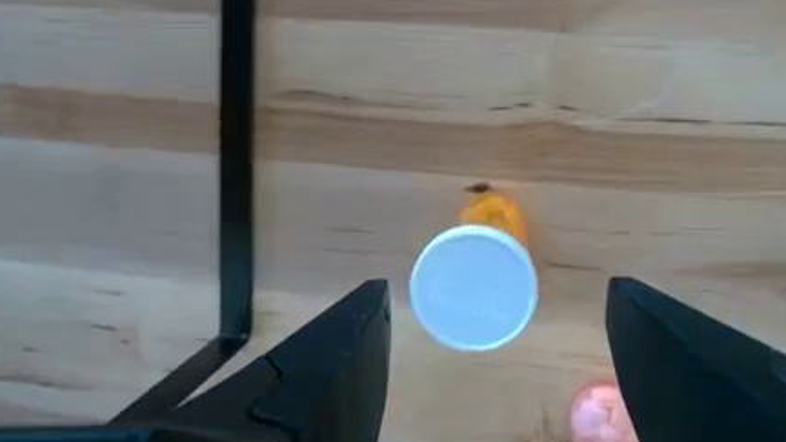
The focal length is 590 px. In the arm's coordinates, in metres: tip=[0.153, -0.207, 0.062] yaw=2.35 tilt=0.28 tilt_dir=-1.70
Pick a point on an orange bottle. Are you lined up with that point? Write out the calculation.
Orange bottle: at (475, 284)
Going straight down, the gripper lands at: (512, 284)
Error right in the picture ≈ -0.008 m
Error up in the picture ≈ -0.001 m
Picture right, in the arm's axes = (cos(yaw), sin(yaw)) = (cos(2.35), sin(2.35)) = (-0.703, 0.711)
Picture up, in the arm's axes = (-sin(yaw), cos(yaw)) = (-0.711, -0.703)
Move = error right · picture right + error up · picture up = -0.008 · (-0.703, 0.711) + (-0.001) · (-0.711, -0.703) = (0.006, -0.005) m
Goal = tip + move = (0.153, -0.207) + (0.006, -0.005) = (0.159, -0.212) m
Length of the move = √(0.006² + (-0.005)²) = 0.008 m
Lined up (within 0.02 m)? 0.008 < 0.02, so yes
